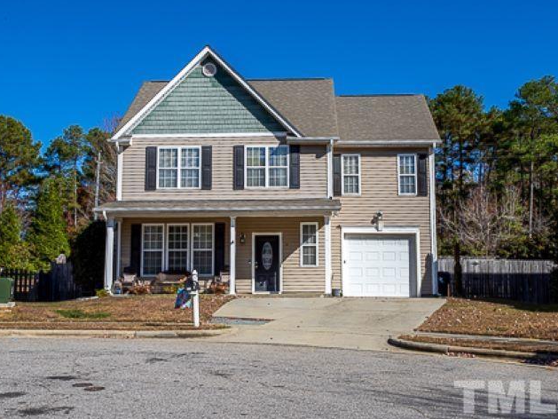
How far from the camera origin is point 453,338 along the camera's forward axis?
11544mm

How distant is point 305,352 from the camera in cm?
1051

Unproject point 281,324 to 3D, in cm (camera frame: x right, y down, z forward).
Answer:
(6, 267, 1424)

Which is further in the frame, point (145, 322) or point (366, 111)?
point (366, 111)

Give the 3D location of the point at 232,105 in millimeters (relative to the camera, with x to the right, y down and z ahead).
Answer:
(-1621, -3665, 21509)

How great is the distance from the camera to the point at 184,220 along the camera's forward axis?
70.0ft

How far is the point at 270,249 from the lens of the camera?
2126 cm

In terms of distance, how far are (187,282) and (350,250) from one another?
26.8 feet

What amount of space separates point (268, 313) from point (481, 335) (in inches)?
235

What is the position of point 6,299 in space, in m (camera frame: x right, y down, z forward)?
(-7.17, 2.37, 16.11)

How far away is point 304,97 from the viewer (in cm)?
2377

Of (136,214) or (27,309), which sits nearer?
(27,309)

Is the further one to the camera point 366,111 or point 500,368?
point 366,111

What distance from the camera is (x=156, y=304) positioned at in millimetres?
17098

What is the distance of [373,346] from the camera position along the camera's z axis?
11.5 m

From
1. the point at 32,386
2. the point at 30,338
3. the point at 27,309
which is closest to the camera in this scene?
the point at 32,386

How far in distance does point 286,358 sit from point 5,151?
44977 millimetres

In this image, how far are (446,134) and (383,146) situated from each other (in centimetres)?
2078

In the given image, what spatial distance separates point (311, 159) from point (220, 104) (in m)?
3.77

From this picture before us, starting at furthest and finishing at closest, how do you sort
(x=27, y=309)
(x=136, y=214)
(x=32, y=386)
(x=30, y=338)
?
(x=136, y=214), (x=27, y=309), (x=30, y=338), (x=32, y=386)

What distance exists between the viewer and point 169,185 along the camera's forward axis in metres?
21.4

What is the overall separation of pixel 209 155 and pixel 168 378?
562 inches

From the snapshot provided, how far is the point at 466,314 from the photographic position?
49.8 feet
